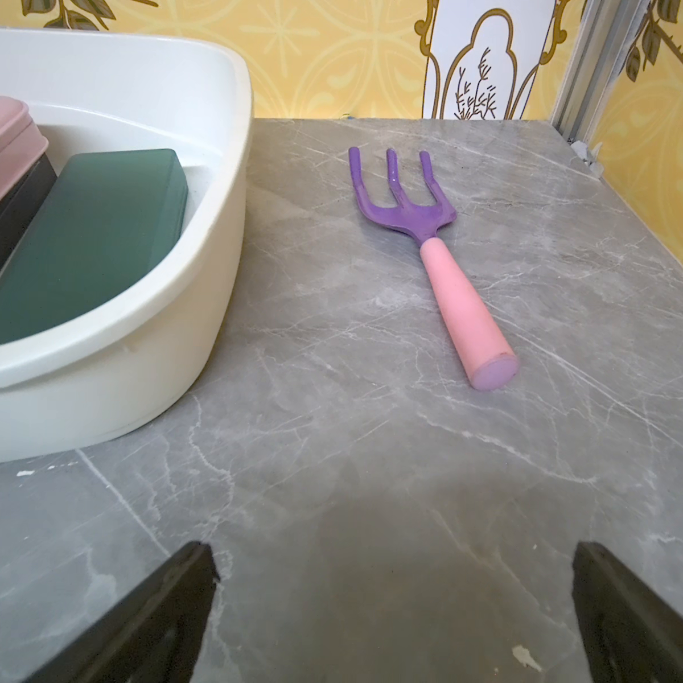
I'm wondering whether the pink handle @ (486, 357) is less wide than 0.4 in.
(A) Yes (B) No
B
how far away is the green case @ (103, 229) from the pink handle @ (486, 357)
(A) 5.7 in (B) 8.8 in
B
Compute the depth of the green case @ (103, 229) in camera coordinates.
(A) 3.5 in (B) 8.6 in (C) 2.2 in (D) 5.5 in
B
